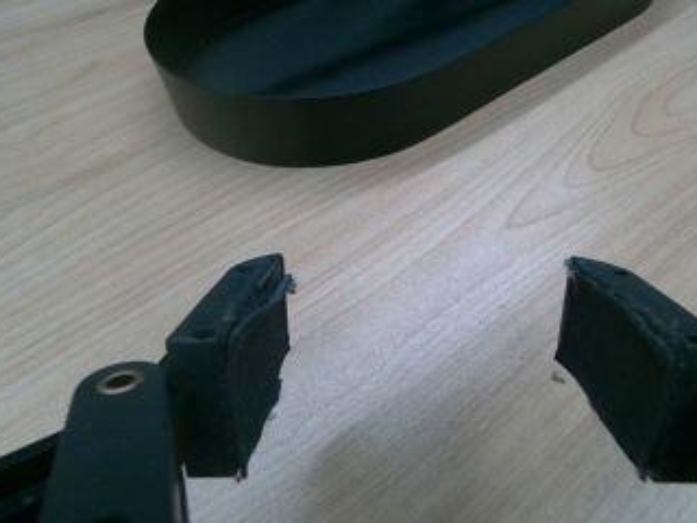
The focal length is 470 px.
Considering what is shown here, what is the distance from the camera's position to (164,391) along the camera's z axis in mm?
65

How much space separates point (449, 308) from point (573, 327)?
0.053 meters

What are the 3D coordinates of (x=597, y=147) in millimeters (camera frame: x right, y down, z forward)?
(98, -45, 179)

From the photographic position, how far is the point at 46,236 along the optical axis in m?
0.178

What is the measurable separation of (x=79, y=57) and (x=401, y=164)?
198mm

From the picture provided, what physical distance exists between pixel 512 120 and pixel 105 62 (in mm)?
213

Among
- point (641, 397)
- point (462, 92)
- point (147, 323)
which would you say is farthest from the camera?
point (462, 92)

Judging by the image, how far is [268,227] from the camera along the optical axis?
0.169 m

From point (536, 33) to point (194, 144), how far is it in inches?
6.00

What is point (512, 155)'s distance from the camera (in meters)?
0.181

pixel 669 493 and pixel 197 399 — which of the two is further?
pixel 669 493

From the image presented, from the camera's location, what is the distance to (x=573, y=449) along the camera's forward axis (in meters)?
0.112

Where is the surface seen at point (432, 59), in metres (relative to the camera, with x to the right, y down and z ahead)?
(0.041, -0.098, 0.227)

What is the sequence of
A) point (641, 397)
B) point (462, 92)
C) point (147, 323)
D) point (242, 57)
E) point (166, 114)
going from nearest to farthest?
point (641, 397), point (147, 323), point (462, 92), point (166, 114), point (242, 57)

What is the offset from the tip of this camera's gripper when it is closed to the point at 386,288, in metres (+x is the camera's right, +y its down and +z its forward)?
(-0.005, 0.002, 0.036)

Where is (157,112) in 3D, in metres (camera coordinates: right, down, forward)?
(-0.087, -0.069, 0.222)

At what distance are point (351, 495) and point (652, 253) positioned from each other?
0.118 m

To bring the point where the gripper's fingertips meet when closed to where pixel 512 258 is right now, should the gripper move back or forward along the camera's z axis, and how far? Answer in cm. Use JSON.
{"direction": "forward", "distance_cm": 3.8}

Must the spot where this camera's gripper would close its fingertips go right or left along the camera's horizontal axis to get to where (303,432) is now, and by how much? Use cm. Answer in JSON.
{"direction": "left", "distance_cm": 2.9}

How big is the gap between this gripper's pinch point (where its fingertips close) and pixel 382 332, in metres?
0.031

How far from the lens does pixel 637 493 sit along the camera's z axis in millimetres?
104

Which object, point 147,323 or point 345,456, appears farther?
point 147,323

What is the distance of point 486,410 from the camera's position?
0.120 meters

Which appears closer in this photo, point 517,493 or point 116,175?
point 517,493

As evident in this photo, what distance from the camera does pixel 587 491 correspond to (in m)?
0.106

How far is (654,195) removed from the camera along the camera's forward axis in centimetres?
16.0

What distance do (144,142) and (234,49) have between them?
76 mm
